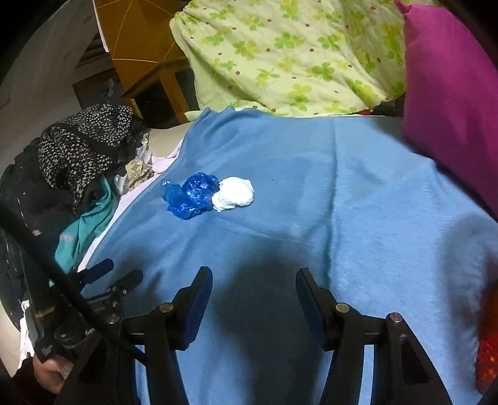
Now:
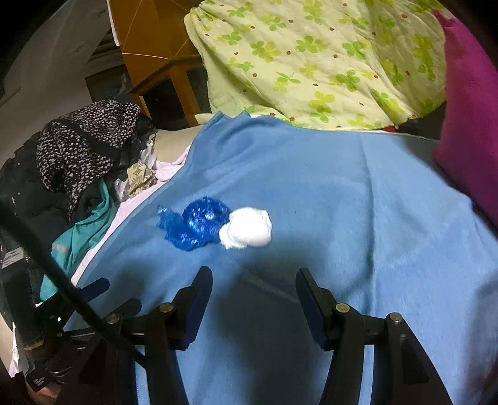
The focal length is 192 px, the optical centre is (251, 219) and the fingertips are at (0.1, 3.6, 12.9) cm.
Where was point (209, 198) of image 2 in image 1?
[202, 173]
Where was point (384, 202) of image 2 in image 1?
[347, 166]
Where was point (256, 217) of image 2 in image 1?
[241, 184]
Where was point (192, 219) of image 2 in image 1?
[189, 189]
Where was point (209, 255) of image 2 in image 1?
[204, 220]
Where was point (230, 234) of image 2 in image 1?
[221, 198]
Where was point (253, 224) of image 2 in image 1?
[238, 187]
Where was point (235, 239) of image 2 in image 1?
[225, 201]
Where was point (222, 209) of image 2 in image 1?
[213, 179]
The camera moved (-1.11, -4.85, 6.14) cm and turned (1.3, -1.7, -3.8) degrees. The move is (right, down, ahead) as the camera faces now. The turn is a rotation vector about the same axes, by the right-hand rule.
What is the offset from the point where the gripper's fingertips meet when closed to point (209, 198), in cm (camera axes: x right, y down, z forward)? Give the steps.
Same point in image 1: (202, 173)
Lens distortion: too large to triangulate
Depth by eye ≈ 26.3 cm
Right of the camera ≈ -6.0 cm
Down from the camera ≈ -3.0 cm
From the fingertips = (right, down, depth) − fingertips = (-6.0, -3.0, 26.3) − (0.1, 3.6, 12.9) = (-6.1, -6.6, 13.4) cm
Would the fingertips close on that exact spot? no
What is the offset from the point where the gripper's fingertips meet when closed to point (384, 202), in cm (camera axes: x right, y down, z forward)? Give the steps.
Same point in image 1: (347, 166)
Lens distortion: too large to triangulate
Depth by eye ≈ 22.3 cm
Right of the camera ≈ 18.7 cm
Down from the camera ≈ -2.5 cm
From the fingertips = (right, down, depth) − fingertips = (18.7, -2.5, 22.3) − (0.1, 3.6, 12.9) = (18.6, -6.1, 9.4) cm
Would the fingertips close on that exact spot? no
